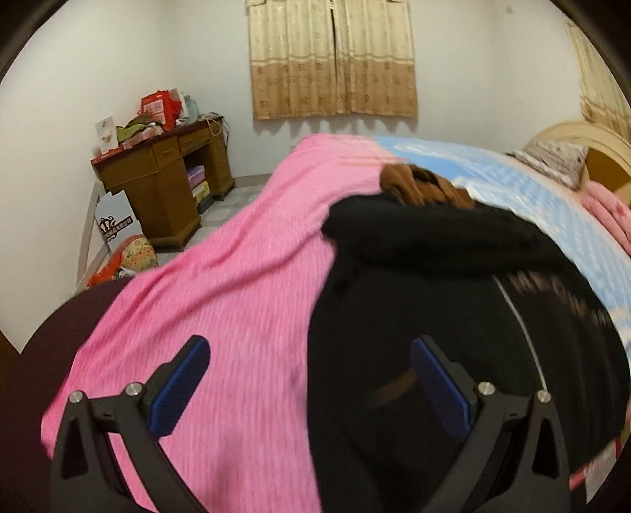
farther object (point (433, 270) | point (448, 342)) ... Point (433, 270)
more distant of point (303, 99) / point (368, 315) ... Point (303, 99)
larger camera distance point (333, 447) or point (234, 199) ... Point (234, 199)
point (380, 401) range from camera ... 6.1in
